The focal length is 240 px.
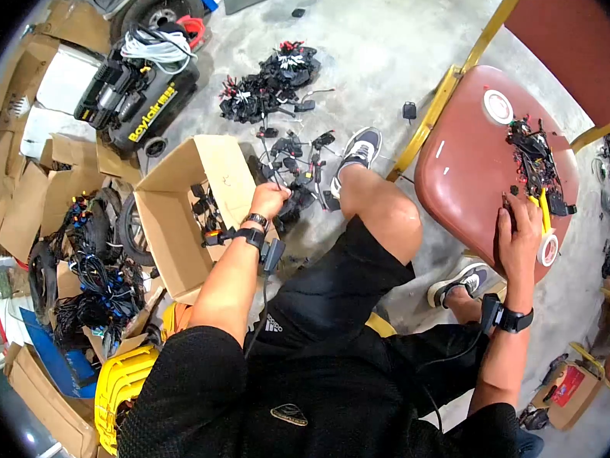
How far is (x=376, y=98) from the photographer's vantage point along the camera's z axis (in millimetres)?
758

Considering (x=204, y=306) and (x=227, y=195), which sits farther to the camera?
(x=227, y=195)

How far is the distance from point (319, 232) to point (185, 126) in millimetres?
773

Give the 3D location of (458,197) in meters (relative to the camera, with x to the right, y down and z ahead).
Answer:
(0.250, -0.053, 0.326)

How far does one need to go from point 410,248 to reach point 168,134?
43.98 inches

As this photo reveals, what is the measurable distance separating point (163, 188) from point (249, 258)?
55.6cm

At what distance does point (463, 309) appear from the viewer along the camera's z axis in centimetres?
52.7

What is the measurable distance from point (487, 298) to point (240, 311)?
407 millimetres

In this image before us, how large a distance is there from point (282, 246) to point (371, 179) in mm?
218

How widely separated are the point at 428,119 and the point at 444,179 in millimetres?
140

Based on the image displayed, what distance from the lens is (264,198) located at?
48.8 cm

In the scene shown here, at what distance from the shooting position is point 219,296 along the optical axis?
32.6 cm

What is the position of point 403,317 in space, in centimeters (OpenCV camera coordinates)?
(36.7, 33.1, 78.9)

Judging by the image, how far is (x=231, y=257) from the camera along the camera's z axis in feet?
1.254

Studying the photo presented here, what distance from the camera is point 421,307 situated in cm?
77.4

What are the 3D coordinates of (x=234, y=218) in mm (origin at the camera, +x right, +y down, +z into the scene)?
(-182, -28, 592)

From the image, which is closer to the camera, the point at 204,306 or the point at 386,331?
the point at 204,306

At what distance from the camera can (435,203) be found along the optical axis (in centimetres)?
34.3

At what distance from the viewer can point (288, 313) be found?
38.2 centimetres

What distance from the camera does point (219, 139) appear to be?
635 mm
